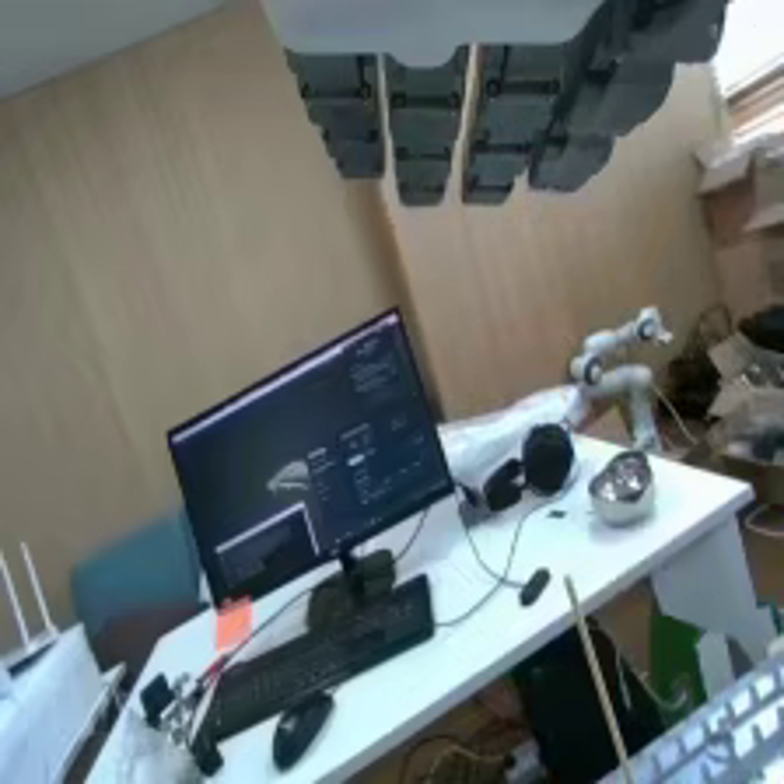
The real-world length of the monitor comes to approximately 52.7 cm.
